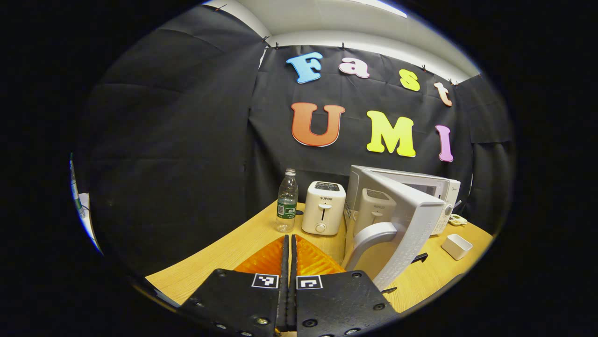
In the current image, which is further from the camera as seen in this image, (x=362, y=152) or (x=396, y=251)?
(x=362, y=152)

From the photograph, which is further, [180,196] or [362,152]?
[362,152]

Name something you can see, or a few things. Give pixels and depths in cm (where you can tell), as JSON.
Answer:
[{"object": "curved handle", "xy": [369, 238], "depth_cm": 9.3}, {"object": "door", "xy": [402, 224], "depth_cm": 8.2}, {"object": "water bottle", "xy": [286, 201]}, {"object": "white toaster", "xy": [323, 208], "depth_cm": 39.0}]

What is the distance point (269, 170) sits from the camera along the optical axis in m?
0.81

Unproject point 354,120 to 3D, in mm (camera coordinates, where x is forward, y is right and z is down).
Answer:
(755, 322, -318)

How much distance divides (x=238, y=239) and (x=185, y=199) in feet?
1.31

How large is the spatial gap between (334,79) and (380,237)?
985 mm

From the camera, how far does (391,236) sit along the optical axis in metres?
0.09

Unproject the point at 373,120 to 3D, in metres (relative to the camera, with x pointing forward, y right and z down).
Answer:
(0.738, 0.444, -0.330)

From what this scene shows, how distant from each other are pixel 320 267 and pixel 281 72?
1.07 metres

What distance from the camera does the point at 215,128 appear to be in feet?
1.97

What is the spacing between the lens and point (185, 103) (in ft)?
1.44

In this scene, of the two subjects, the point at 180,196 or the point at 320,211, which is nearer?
the point at 320,211

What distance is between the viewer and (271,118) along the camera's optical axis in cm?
77.5

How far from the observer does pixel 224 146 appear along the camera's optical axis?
66.2 cm

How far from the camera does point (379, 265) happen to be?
0.283ft

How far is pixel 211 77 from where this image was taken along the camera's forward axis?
0.49m

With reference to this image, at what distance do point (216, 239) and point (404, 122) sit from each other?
134.3cm
